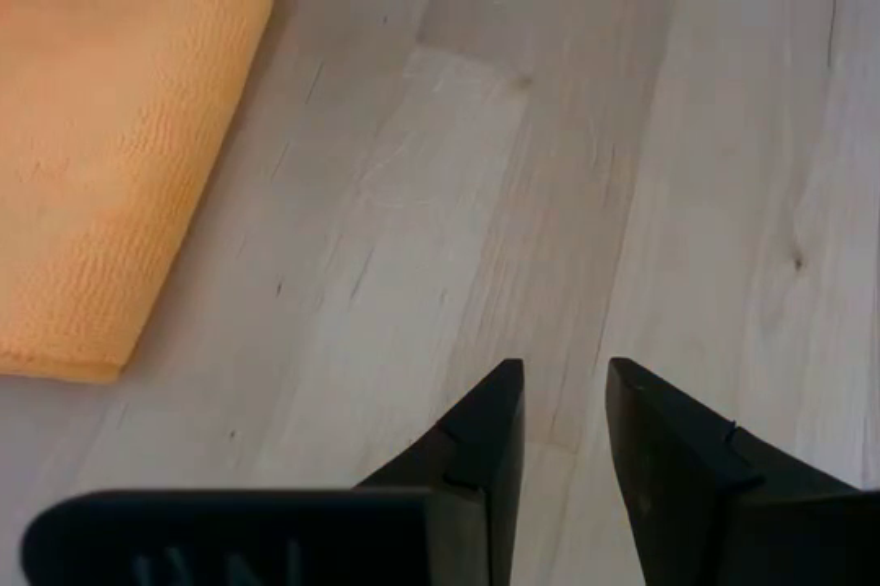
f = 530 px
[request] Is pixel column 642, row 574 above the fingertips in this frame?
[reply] no
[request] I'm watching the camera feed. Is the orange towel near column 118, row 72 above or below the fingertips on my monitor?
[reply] above
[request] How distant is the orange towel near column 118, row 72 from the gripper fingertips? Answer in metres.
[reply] 0.191 metres
